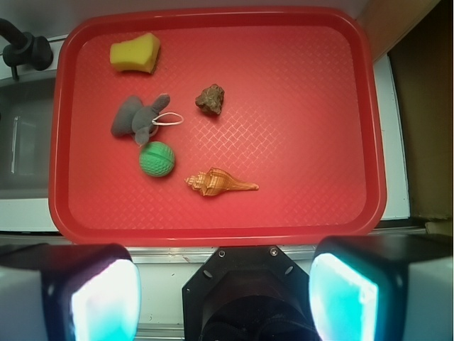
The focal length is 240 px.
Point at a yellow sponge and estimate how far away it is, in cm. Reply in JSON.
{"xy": [135, 55], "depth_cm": 27.5}
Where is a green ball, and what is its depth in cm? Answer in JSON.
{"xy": [157, 158], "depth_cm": 25.8}
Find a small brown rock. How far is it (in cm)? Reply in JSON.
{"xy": [211, 99], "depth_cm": 26.5}
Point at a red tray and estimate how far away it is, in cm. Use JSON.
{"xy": [298, 85], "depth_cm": 29.6}
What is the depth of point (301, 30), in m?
0.302
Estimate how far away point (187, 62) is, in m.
0.301
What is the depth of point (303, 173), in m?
0.286
